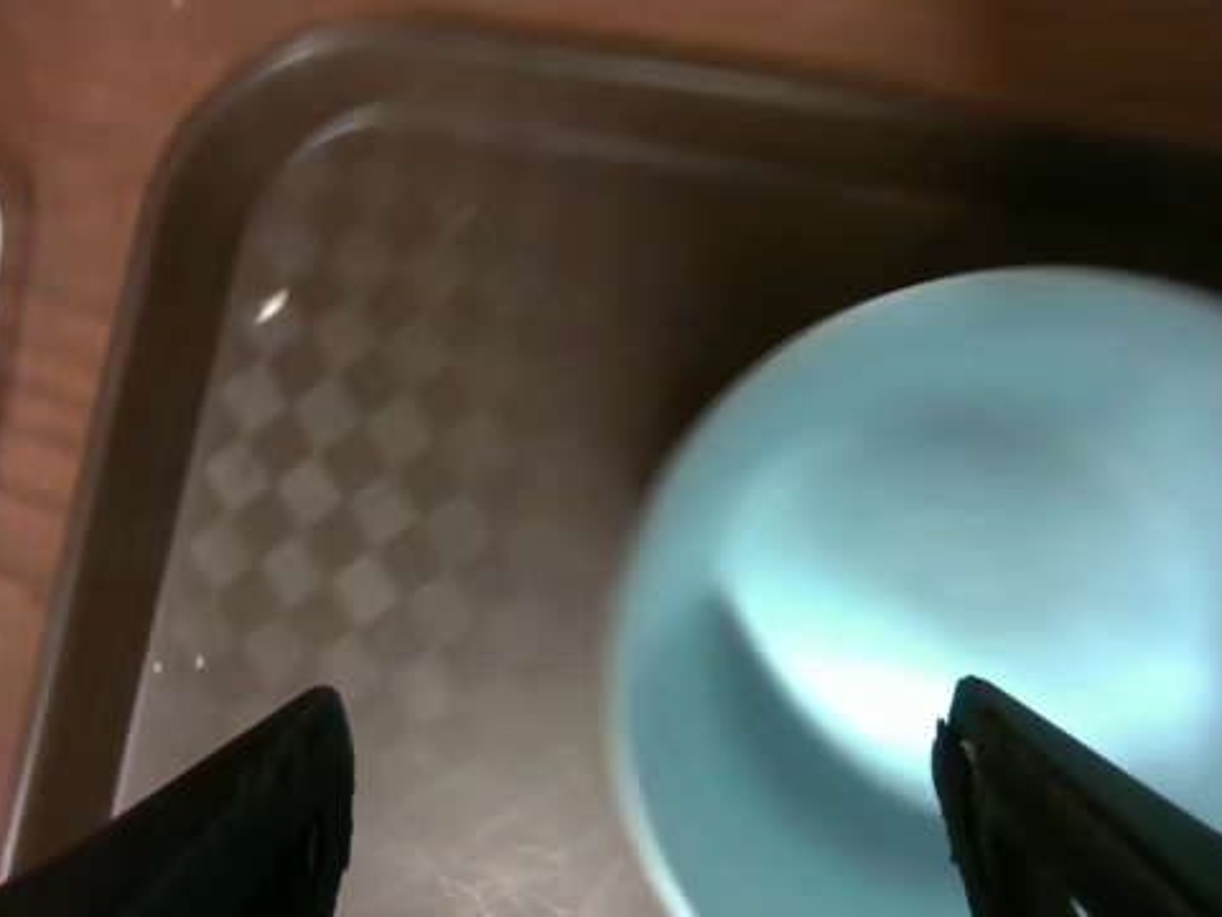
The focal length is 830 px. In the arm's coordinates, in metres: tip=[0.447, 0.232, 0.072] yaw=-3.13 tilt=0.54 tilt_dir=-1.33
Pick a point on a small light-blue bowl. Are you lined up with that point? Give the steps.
Small light-blue bowl: pixel (1050, 485)
Spot straight below the gripper: (659, 701)
Error right in the image: about 0.072 m
Error up in the image: about 0.036 m
Image right, in the arm's axes = (cos(yaw), sin(yaw)) = (cos(-3.13), sin(-3.13)) = (-1.000, -0.012)
Image up, in the arm's axes = (-sin(yaw), cos(yaw)) = (0.012, -1.000)
Move = error right * image right + error up * image up = 0.072 * (-1.000, -0.012) + 0.036 * (0.012, -1.000) = (-0.072, -0.037) m
Target = tip + move = (0.447, 0.232) + (-0.072, -0.037) = (0.375, 0.195) m
Length of the move = sqrt((-0.072)^2 + (-0.037)^2) = 0.081 m
Lined up (within 0.02 m)? 0.081 >= 0.02, so no
